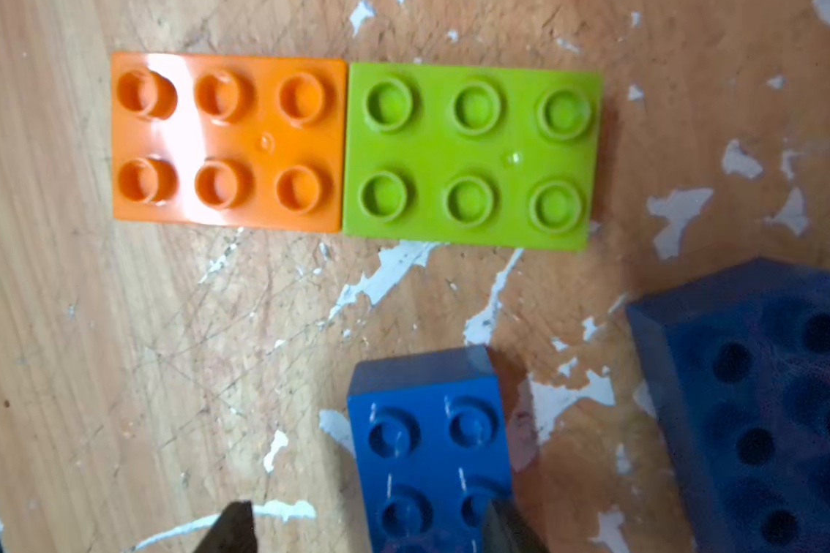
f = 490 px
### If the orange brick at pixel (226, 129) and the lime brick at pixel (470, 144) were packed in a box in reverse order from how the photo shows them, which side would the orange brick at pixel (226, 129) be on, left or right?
right

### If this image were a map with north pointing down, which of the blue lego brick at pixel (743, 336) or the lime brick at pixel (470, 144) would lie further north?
the blue lego brick

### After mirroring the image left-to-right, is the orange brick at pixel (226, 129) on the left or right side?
right

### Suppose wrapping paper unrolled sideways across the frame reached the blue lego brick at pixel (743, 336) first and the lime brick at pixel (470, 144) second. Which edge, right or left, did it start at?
right

